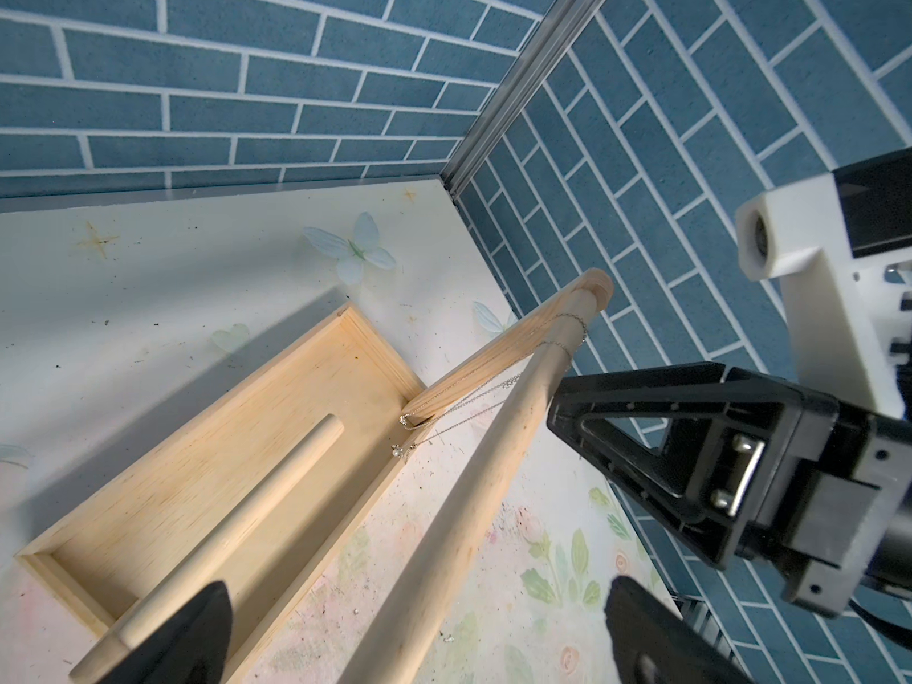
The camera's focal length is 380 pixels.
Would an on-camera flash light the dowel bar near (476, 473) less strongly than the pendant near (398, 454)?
no
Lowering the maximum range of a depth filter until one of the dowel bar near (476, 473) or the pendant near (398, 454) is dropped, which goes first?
the pendant
